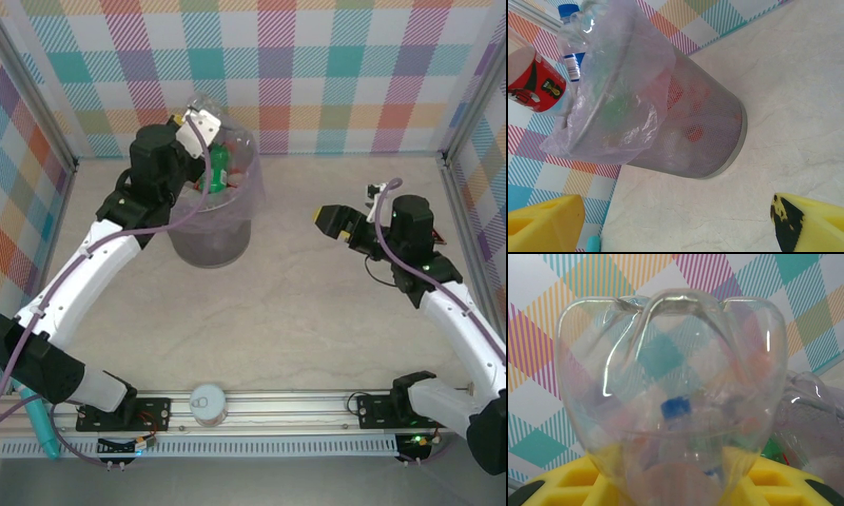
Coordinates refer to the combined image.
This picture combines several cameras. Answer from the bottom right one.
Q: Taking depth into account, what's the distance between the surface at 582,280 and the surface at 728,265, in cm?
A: 26.7 cm
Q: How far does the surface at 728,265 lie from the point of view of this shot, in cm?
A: 39.2 cm
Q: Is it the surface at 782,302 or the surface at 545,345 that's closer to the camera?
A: The surface at 545,345
